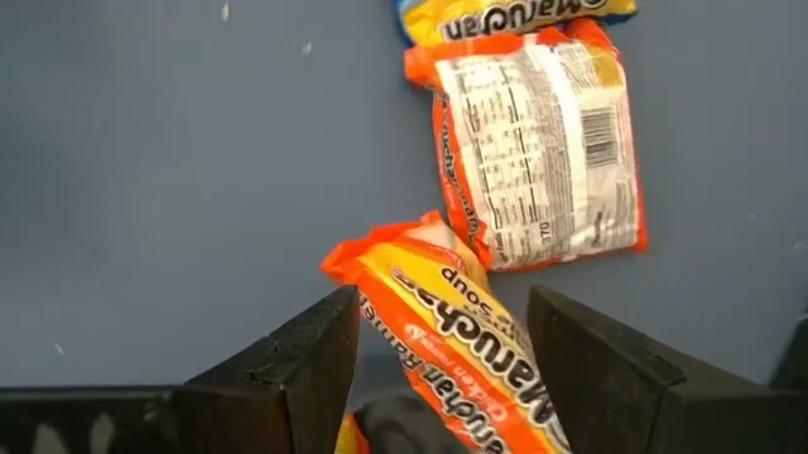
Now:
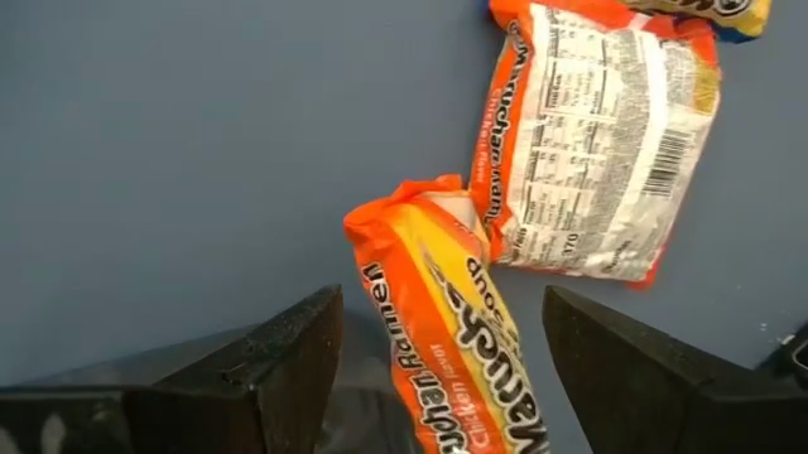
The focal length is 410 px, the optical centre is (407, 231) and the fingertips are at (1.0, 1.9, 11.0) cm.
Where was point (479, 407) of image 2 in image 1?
[483, 384]
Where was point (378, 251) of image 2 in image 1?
[354, 281]
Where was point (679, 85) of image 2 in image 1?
[581, 73]
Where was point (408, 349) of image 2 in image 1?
[405, 351]
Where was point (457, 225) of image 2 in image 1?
[432, 247]
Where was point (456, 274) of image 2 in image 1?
[431, 282]
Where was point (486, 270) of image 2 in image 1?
[465, 275]
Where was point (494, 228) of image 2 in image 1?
[478, 242]
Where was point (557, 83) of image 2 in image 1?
[475, 112]
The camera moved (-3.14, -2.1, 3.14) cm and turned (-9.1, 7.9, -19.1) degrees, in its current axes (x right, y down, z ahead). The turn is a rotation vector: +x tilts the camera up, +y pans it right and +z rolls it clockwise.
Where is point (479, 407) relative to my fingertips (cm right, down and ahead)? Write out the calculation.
In image 1: (483, 384)
Lens distortion: small
Corrected for the turn = (483, 384) rotated by (9.1, -7.9, 19.1) degrees = (384, 320)
Parallax in x = 384 − 479 = -95 px
Pixels from centre = 384 − 407 = -23 px
Depth = (focal length × move right − pixels from centre × move ahead) / parallax = (410 × (-3.14) − (-23) × 3.14) / (-95) = (-1287.4 − (-72.22)) / (-95) = -1215.18 / (-95) = 12.8 cm
Right of the camera = (x − centre x) × depth / focal length = (479 − 407) × 12.8 / 410 = 2.2 cm
Down from the camera = (y − centre y) × depth / focal length = (407 − 231) × 12.8 / 410 = 5.5 cm
Offset = (right, down, depth) − fingertips = (2.2, 5.5, 12.8) − (1.0, 1.9, 11.0) = (1.2, 3.6, 1.8) cm
Between the fingers? no
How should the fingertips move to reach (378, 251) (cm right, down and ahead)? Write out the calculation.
In image 1: (354, 281)
Lens distortion: small
Corrected for the turn = (354, 281) rotated by (9.1, -7.9, 19.1) degrees = (293, 187)
Parallax in x = 293 − 378 = -85 px
Pixels from centre = 293 − 407 = -114 px
Depth = (focal length × move right − pixels from centre × move ahead) / parallax = (410 × (-3.14) − (-114) × 3.14) / (-85) = (-1287.4 − (-357.96)) / (-85) = -929.44 / (-85) = 10.9 cm
Right of the camera = (x − centre x) × depth / focal length = (378 − 407) × 10.9 / 410 = -0.8 cm
Down from the camera = (y − centre y) × depth / focal length = (251 − 231) × 10.9 / 410 = 0.5 cm
Offset = (right, down, depth) − fingertips = (-0.8, 0.5, 10.9) − (1.0, 1.9, 11.0) = (-1.8, -1.4, -0.1) cm
Between the fingers? maybe
